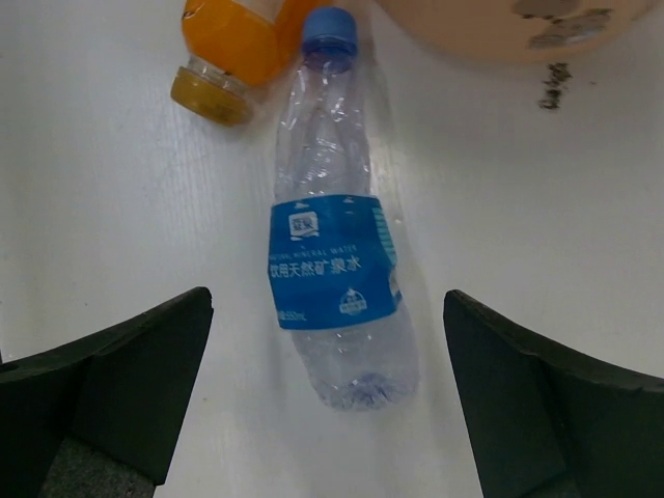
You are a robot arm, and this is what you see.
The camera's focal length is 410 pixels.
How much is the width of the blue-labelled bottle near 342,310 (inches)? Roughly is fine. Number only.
2

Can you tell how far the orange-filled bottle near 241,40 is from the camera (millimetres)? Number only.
212

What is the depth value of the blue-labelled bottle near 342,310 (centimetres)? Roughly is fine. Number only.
19

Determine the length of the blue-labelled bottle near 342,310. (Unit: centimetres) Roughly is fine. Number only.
21

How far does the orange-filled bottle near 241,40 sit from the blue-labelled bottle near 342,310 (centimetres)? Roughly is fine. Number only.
15

